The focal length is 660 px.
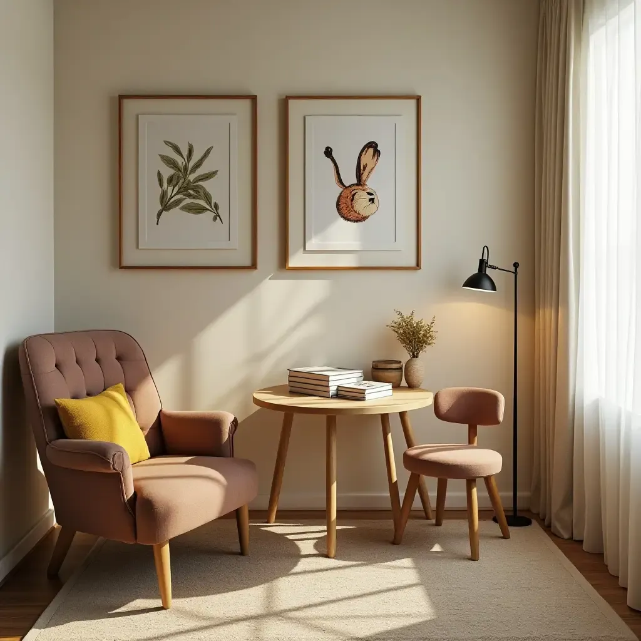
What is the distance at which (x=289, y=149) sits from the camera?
3.56 meters

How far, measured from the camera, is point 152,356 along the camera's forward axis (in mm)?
3588

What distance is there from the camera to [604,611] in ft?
7.95

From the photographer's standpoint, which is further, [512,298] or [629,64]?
[512,298]

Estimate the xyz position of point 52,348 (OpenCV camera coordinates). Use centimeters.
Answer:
(-117, 12, 287)

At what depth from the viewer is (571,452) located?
320 centimetres

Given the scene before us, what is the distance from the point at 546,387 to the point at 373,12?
2.21 m

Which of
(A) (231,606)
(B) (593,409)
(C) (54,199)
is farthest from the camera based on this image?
(C) (54,199)

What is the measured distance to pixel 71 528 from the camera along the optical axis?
104 inches

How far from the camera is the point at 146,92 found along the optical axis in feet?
11.6

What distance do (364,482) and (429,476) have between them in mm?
832

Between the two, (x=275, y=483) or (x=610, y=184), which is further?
(x=275, y=483)

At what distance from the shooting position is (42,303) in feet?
11.1

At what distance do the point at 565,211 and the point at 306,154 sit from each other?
137cm

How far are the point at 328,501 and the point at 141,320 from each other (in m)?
1.44

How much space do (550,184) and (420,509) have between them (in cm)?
184

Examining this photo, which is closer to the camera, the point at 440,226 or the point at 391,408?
the point at 391,408

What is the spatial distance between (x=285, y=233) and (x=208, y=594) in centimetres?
187

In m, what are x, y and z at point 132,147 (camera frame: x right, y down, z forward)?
(-1.01, -0.93, 3.54)

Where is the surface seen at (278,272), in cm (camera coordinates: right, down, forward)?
(-23, -26, 360)

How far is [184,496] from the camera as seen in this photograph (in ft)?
8.01

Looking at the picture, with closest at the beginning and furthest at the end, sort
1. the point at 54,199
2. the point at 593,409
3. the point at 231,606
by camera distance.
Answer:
the point at 231,606 → the point at 593,409 → the point at 54,199

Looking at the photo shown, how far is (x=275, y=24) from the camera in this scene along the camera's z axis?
140 inches
